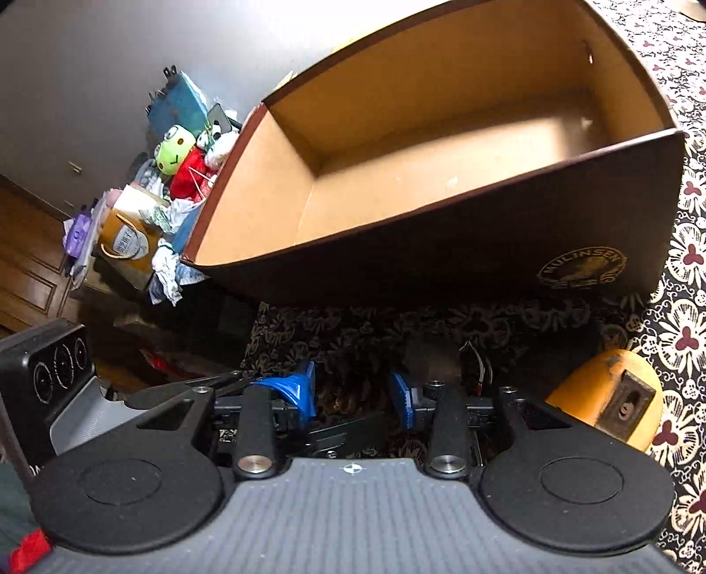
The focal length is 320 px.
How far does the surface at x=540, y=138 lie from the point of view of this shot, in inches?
roughly 8.0 in

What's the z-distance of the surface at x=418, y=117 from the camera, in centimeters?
roughly 28.5 cm

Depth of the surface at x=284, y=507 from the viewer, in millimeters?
roughly 45 mm

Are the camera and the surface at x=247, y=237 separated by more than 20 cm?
yes

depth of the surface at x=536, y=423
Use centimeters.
roughly 7.0 cm

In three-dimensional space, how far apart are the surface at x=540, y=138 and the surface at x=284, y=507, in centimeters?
roughly 26.7 cm

